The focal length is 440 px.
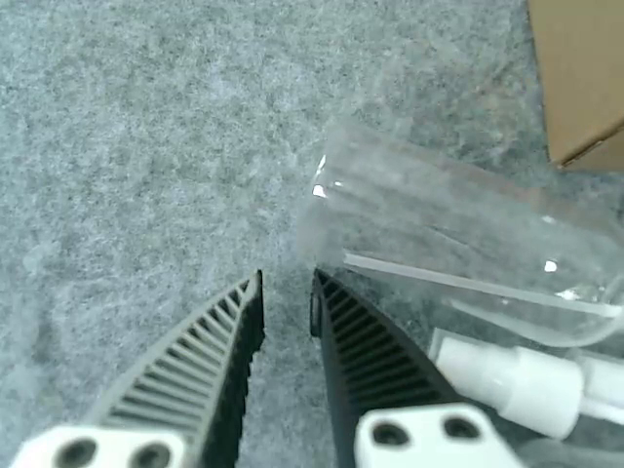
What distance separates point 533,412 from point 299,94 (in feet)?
0.485

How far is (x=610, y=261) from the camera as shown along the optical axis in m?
0.155

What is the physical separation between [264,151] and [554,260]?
0.388ft

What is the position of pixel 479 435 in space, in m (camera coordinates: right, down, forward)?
(0.028, 0.032, 0.072)

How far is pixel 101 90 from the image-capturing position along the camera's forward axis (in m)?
0.197

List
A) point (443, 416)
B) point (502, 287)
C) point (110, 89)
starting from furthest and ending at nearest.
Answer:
point (110, 89)
point (502, 287)
point (443, 416)

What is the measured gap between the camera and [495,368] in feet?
0.452

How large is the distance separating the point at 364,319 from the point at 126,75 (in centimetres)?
16.0

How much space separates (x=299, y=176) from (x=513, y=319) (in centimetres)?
9.7

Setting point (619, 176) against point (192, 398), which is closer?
point (192, 398)

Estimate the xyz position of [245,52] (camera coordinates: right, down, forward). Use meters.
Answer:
(-0.029, -0.084, 0.199)

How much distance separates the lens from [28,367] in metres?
0.165

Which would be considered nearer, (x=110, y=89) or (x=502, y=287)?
(x=502, y=287)

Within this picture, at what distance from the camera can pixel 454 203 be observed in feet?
0.549

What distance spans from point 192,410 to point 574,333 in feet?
0.443

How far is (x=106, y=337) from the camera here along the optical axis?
166 millimetres

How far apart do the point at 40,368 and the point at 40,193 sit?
7.1cm

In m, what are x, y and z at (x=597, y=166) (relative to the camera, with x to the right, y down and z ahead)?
(0.106, -0.026, 0.162)

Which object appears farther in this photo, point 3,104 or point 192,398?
point 3,104

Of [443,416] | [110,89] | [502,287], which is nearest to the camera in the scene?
[443,416]

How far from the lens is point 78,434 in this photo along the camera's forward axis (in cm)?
7.3

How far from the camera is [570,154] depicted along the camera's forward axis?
0.157 meters

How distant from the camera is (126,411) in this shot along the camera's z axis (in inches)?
3.26
